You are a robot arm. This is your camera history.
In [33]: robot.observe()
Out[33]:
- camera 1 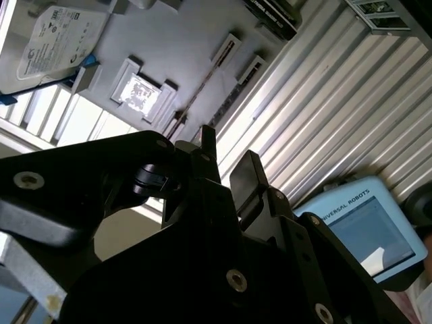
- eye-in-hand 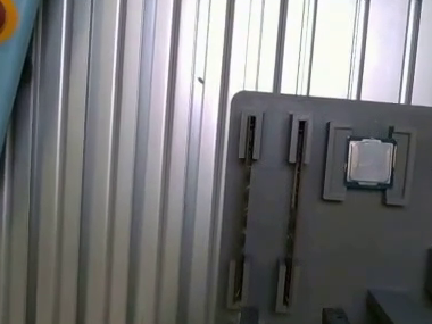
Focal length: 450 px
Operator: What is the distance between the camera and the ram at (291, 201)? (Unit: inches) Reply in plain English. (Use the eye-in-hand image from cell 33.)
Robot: Close to 13.1 in.
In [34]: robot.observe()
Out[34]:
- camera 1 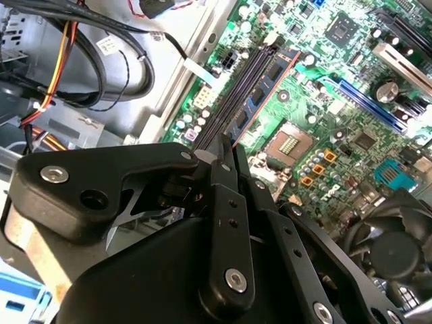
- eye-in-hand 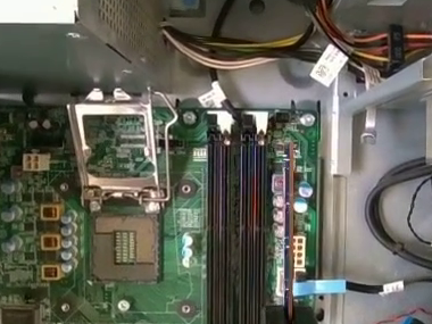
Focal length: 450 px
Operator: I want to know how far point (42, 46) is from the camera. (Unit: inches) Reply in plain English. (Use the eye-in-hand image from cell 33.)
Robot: 13.9 in or so.
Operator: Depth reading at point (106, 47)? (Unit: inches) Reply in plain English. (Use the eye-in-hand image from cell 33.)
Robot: That's 13.7 in.
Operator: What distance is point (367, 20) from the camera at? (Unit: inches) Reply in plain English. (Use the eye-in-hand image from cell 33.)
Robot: I'd say 13.0 in.
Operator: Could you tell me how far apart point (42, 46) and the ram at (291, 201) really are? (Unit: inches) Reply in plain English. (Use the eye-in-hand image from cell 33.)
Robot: My estimate is 8.7 in.
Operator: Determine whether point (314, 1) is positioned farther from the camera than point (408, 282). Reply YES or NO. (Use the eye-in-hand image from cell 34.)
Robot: NO
